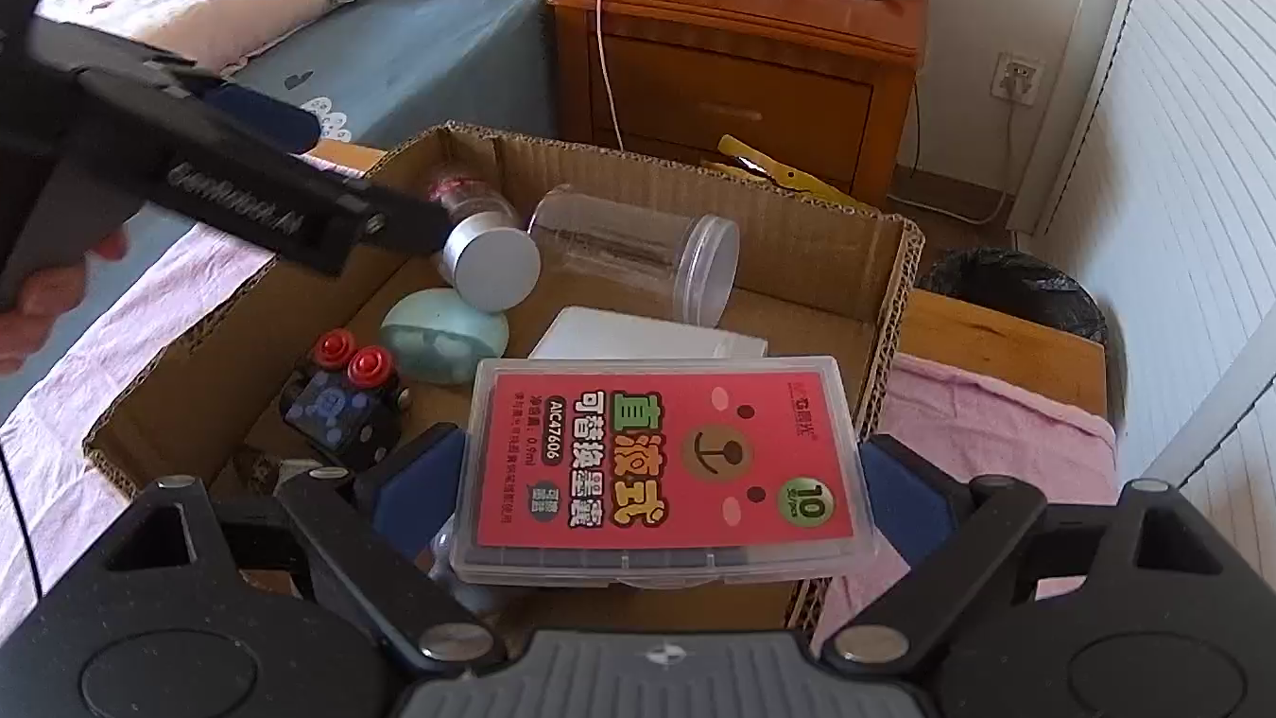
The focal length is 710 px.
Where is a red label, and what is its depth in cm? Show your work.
Position in the image: (592, 461)
Opposite edges: (484, 460), (838, 459)
Span in the image = √((838 − 484)² + (460 − 459)²) = 354 px
Actual span ≈ 6.9 cm
Distance from the camera = focal length × actual span ÷ span in the image = 710 × 6.9 ÷ 354 = 13.8 cm
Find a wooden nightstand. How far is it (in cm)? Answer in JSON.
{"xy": [738, 46], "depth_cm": 82.7}
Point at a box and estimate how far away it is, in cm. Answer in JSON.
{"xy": [822, 281], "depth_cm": 32.8}
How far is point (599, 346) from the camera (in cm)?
26.0
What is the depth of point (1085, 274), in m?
0.928
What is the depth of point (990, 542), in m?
0.071
